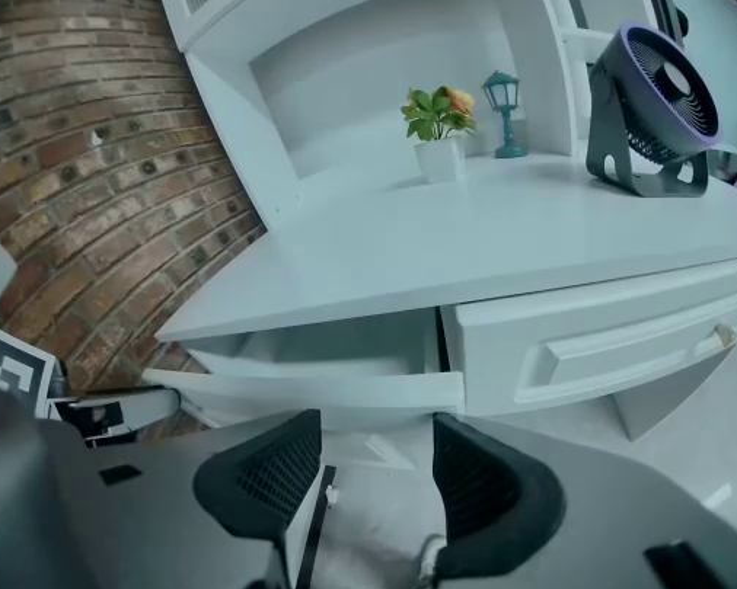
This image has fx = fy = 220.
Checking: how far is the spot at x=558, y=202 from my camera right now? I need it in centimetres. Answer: 15.9 centimetres.
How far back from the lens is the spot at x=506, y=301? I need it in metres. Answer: 0.115 metres.
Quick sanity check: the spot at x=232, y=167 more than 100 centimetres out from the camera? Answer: No.
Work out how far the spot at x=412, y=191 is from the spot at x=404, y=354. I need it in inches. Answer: 10.2 inches.
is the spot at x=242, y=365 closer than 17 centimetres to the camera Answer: No.
